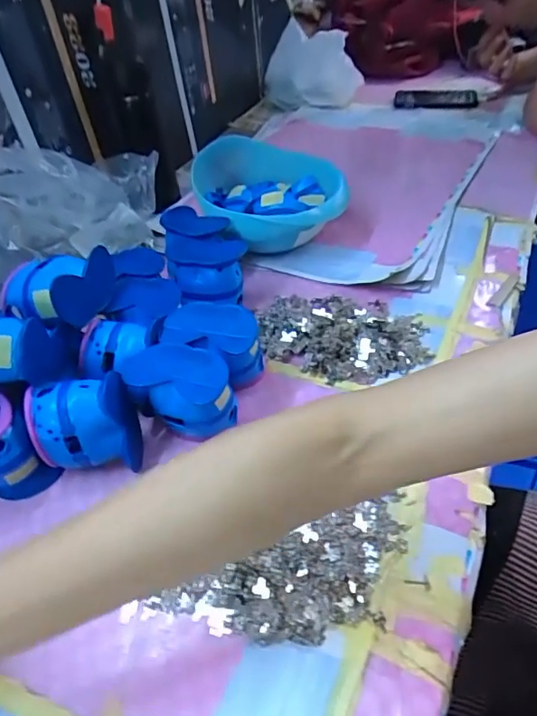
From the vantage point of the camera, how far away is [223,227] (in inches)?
26.07

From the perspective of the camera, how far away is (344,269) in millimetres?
665

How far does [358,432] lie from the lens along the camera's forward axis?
0.28 m

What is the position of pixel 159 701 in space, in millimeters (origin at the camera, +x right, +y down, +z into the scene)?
(-73, 229, 348)

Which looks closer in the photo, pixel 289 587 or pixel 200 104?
pixel 289 587

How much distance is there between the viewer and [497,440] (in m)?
0.26

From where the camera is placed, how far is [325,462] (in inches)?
11.28

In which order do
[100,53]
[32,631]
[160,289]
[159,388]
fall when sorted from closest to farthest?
[32,631], [159,388], [160,289], [100,53]

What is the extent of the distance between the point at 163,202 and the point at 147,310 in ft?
1.32

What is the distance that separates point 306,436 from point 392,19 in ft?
5.05

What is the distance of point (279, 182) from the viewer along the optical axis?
0.76 metres

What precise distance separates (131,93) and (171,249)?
0.881ft

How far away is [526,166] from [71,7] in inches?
28.93

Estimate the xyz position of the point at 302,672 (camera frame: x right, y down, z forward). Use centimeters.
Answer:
(2.3, 21.1, 35.1)

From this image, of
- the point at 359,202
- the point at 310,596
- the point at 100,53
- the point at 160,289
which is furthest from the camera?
the point at 359,202

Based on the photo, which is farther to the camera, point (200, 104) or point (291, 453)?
point (200, 104)

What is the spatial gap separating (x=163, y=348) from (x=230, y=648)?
0.837ft

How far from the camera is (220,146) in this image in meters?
0.75

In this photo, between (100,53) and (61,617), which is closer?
(61,617)

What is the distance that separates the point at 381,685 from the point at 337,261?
0.48 metres

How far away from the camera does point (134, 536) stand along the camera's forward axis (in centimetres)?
28.9

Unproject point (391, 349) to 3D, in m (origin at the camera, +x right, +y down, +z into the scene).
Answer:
(0.132, -0.009, 0.558)

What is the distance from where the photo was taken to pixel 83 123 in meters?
0.74
